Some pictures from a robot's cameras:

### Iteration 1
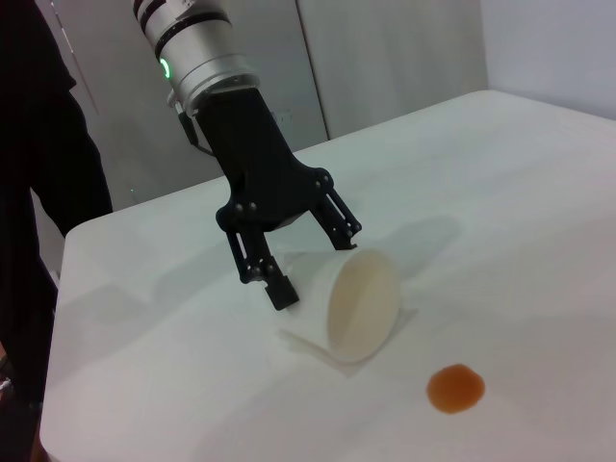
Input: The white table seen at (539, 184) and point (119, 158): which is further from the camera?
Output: Point (119, 158)
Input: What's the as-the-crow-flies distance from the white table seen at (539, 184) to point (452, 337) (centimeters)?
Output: 23.4 centimeters
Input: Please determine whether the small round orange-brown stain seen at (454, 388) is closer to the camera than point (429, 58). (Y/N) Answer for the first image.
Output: Y
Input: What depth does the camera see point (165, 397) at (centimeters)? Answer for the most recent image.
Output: 38.7 centimeters

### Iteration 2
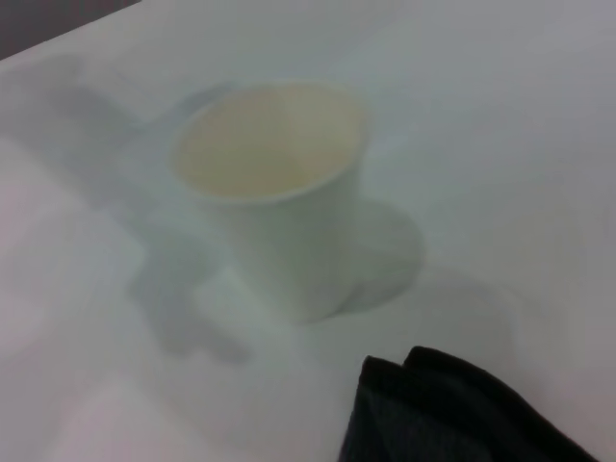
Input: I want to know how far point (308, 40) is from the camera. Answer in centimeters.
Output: 42.0 centimeters
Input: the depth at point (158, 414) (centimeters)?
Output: 23.9 centimeters

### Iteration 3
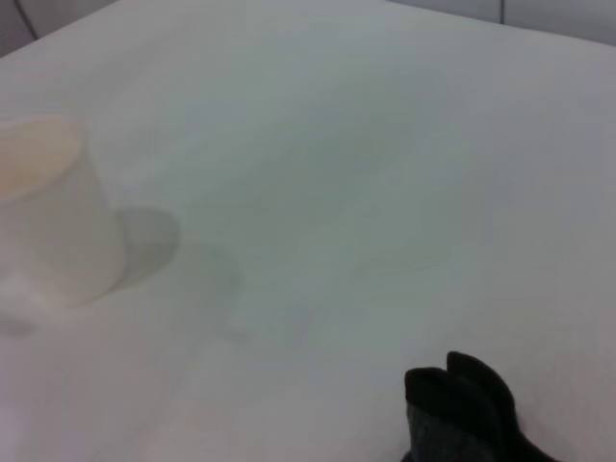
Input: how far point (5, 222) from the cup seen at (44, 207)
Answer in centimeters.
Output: 1.9 centimeters
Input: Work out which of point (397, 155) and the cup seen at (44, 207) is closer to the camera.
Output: The cup seen at (44, 207)
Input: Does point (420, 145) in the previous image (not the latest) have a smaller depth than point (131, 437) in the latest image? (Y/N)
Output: N
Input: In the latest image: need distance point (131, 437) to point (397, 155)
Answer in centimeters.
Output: 22.4 centimeters
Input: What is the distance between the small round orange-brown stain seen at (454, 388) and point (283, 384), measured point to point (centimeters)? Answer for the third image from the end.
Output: 10.7 centimeters
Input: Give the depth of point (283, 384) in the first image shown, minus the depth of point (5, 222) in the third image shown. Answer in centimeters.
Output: 10.7 centimeters
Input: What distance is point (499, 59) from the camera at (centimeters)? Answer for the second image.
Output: 36.3 centimeters
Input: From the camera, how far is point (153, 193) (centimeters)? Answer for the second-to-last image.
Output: 33.5 centimeters
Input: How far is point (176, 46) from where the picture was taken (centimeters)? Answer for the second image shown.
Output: 45.0 centimeters
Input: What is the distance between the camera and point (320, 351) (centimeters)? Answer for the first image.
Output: 39.5 centimeters
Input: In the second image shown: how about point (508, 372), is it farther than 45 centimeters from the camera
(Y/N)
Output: N
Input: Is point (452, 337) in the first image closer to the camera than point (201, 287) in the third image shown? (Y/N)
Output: N
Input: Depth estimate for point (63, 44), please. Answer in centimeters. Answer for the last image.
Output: 60.8 centimeters
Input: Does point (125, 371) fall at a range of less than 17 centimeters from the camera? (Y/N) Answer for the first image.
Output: N
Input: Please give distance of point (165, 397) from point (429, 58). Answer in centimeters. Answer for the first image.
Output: 114.9 centimeters
